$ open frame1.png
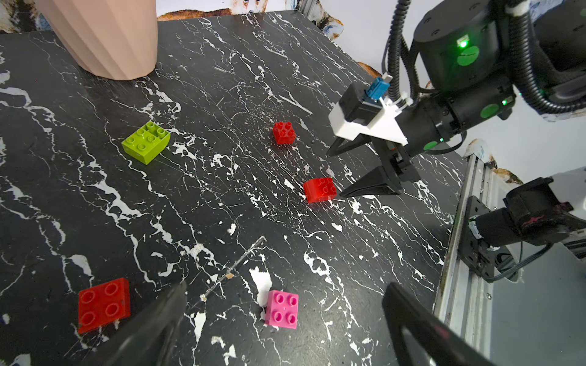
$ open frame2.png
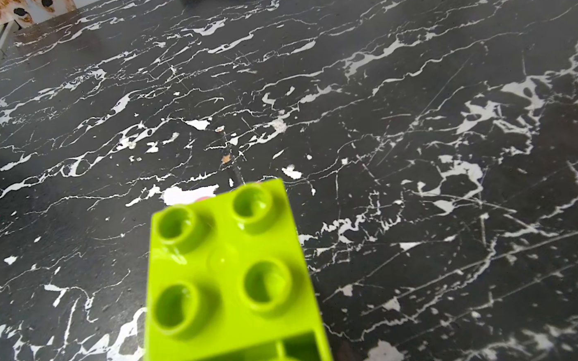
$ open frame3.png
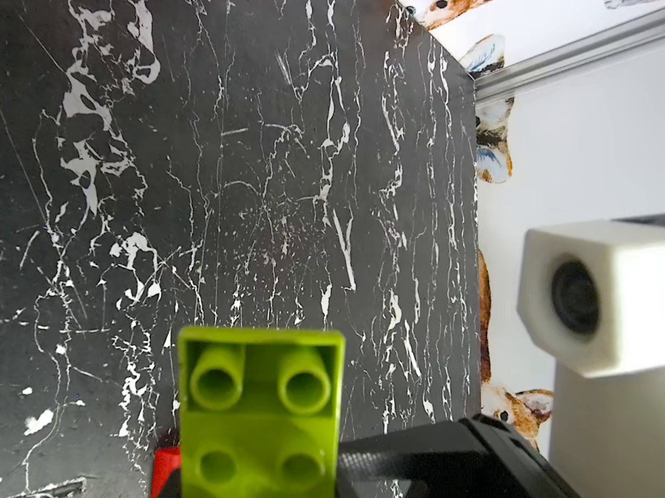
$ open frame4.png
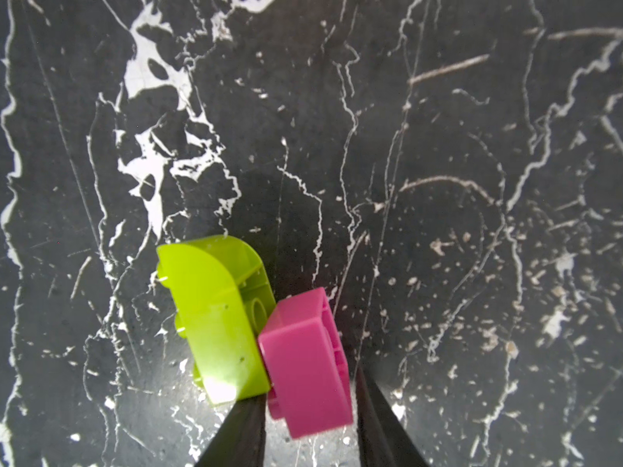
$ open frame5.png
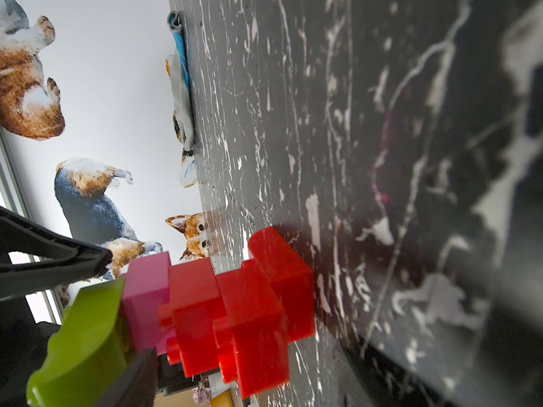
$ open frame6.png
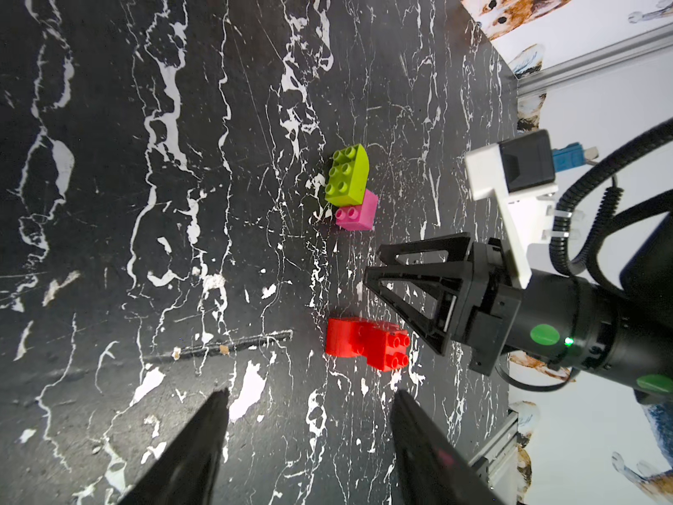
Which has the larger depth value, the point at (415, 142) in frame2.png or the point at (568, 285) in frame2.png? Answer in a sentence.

The more distant is the point at (415, 142) in frame2.png.

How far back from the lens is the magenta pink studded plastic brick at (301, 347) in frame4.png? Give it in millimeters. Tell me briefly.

Maybe 70 mm.

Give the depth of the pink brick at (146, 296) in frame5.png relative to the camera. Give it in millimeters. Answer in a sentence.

The camera is 107 mm from the pink brick at (146, 296) in frame5.png.

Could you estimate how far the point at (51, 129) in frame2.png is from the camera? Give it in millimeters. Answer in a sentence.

The point at (51, 129) in frame2.png sits about 256 mm away.

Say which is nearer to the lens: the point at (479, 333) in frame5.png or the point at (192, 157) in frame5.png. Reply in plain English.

The point at (479, 333) in frame5.png, by the look of it.

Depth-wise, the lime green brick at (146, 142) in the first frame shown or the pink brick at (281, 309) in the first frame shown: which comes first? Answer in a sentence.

It looks like the pink brick is nearer.

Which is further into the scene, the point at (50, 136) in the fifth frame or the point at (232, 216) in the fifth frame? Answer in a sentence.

That would be the point at (50, 136) in the fifth frame.

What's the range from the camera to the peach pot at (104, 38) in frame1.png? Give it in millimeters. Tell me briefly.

Roughly 256 mm from the viewpoint.

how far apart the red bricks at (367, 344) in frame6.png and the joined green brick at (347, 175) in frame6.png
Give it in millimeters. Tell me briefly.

~143 mm

